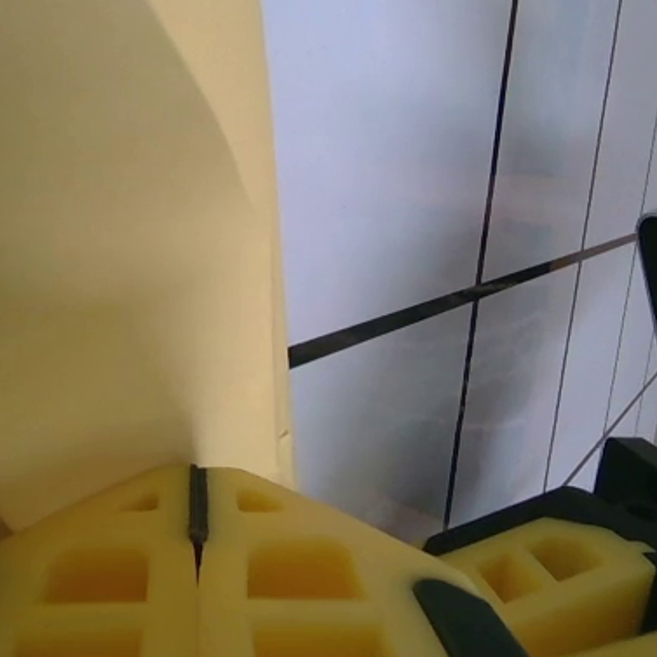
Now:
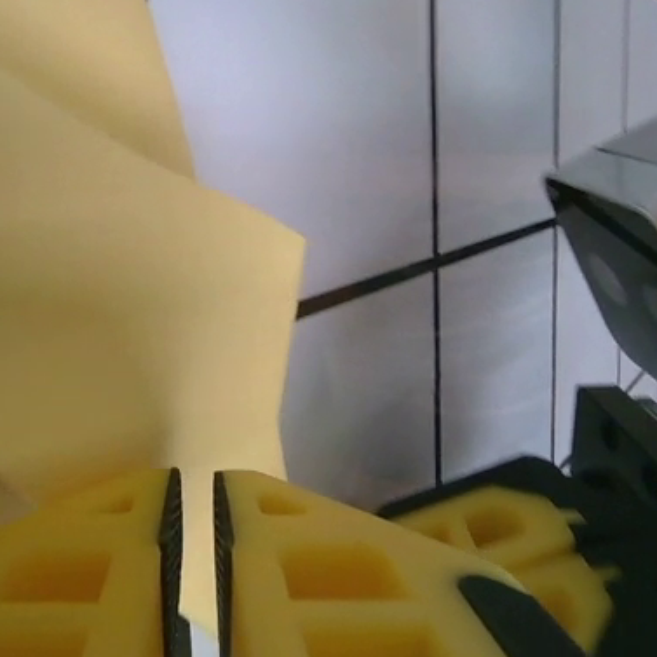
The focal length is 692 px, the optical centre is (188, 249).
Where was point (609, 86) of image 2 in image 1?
[644, 121]
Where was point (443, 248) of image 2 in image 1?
[487, 275]
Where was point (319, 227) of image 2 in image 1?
[384, 245]
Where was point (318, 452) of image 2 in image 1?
[350, 484]
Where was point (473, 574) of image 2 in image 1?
on the gripper
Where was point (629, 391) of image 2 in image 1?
[615, 427]
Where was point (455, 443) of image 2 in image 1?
[469, 477]
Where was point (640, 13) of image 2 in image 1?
out of view
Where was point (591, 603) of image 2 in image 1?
out of view
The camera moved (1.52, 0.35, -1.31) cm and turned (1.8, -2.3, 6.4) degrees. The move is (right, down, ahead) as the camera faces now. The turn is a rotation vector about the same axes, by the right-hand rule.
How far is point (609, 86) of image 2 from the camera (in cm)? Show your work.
Same point in image 1: (644, 121)
Lens distortion: small
Corrected for the turn = (644, 121) rotated by (-1.8, 2.3, -6.4) degrees = (665, 88)
Disparity in x = 665 − 609 = 56 px
Pixels from centre = 665 − 188 = 477 px
Depth = (focal length × move right − pixels from centre × move ahead) ÷ disparity = (692 × 1.52 − 477 × (-1.31)) ÷ 56 = (1051.84 − (-624.87)) ÷ 56 = 1676.71 ÷ 56 = 29.9 cm
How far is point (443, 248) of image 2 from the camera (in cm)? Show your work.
Same point in image 1: (487, 275)
Lens distortion: small
Corrected for the turn = (487, 275) rotated by (-1.8, 2.3, -6.4) degrees = (523, 262)
Disparity in x = 523 − 443 = 80 px
Pixels from centre = 523 − 188 = 335 px
Depth = (focal length × move right − pixels from centre × move ahead) ÷ disparity = (692 × 1.52 − 335 × (-1.31)) ÷ 80 = (1051.84 − (-438.85)) ÷ 80 = 1490.69 ÷ 80 = 18.6 cm
